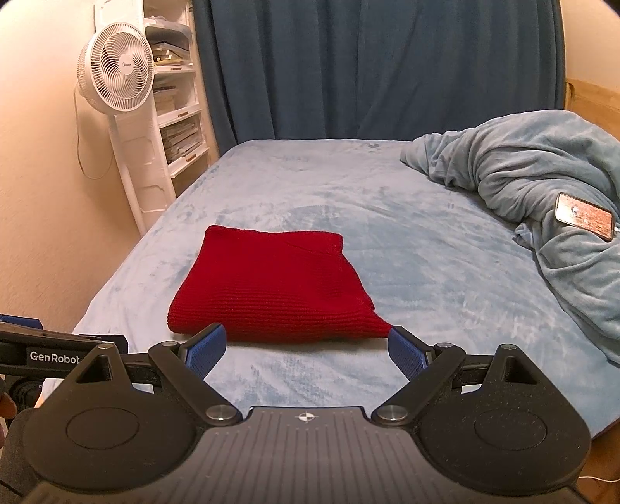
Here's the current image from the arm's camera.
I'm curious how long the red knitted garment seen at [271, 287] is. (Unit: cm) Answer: close to 29.6 centimeters
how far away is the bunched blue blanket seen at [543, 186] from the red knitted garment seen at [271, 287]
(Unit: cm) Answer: I get 64.8 centimeters.
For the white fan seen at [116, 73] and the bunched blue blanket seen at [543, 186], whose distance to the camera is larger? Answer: Farther: the white fan
